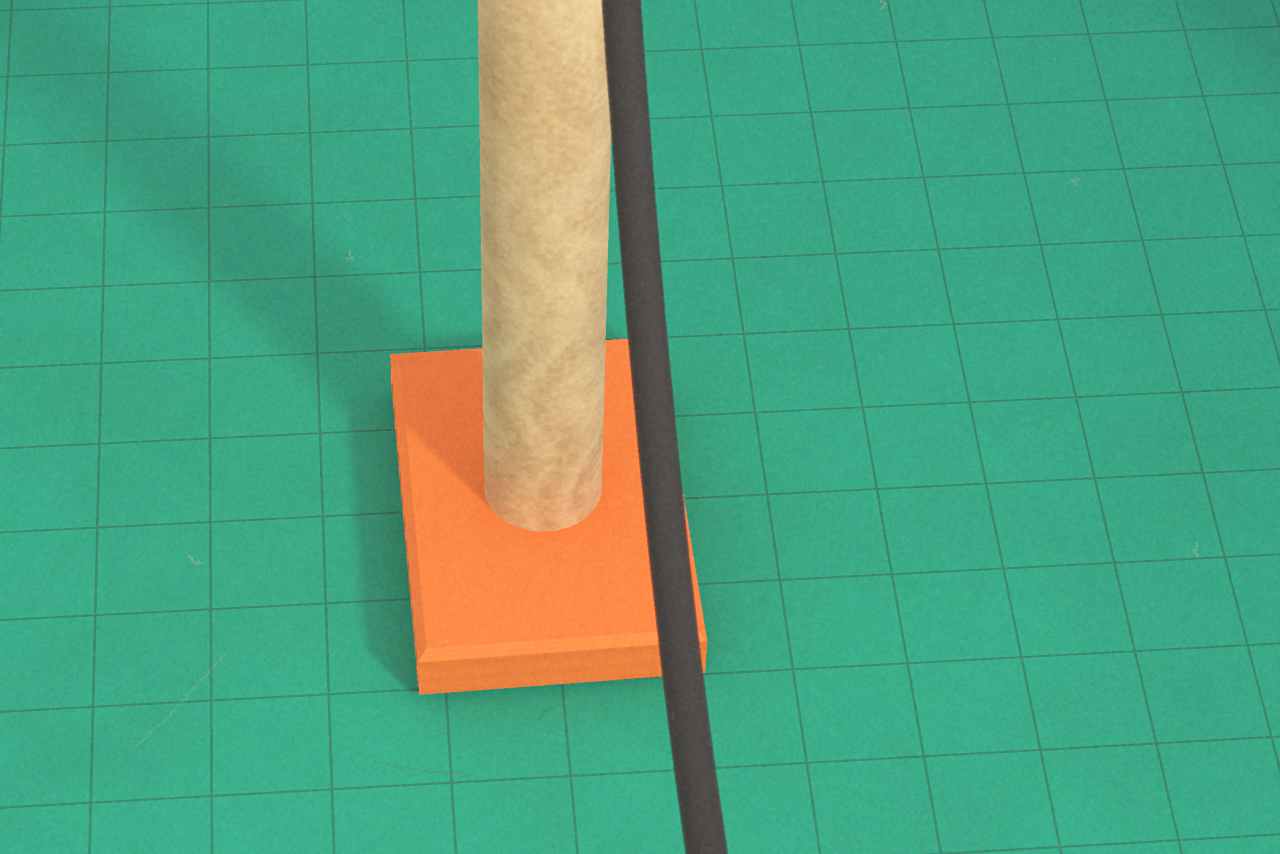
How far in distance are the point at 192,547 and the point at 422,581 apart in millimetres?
58

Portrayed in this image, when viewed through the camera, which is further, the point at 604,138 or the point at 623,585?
the point at 623,585

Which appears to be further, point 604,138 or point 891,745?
point 891,745

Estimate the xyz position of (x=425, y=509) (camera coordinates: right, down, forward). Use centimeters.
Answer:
(-4.6, 1.8, 74.2)

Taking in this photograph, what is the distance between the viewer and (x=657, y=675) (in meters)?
0.729

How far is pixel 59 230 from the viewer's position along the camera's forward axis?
32.15 inches

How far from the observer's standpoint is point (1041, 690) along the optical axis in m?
0.732

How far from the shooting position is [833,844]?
704 mm

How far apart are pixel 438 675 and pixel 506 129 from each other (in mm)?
129

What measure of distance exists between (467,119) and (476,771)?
7.80 inches

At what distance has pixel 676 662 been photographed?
0.477 metres

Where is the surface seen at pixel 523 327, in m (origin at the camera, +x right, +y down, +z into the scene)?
(-0.023, -0.020, 0.692)

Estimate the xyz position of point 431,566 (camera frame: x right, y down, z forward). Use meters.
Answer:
(-0.044, 0.030, 0.731)

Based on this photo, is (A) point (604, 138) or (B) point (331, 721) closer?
(A) point (604, 138)

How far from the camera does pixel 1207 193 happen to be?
0.835 metres

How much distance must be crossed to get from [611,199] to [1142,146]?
13.3 centimetres

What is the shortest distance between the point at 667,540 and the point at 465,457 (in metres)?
0.271

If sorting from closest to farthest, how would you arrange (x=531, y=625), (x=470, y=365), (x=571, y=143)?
(x=571, y=143) → (x=531, y=625) → (x=470, y=365)

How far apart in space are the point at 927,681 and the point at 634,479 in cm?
7.8

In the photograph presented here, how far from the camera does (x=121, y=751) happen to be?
0.715m

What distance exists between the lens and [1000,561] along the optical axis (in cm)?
75.6

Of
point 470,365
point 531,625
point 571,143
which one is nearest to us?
point 571,143

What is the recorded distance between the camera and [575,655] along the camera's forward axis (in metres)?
0.721
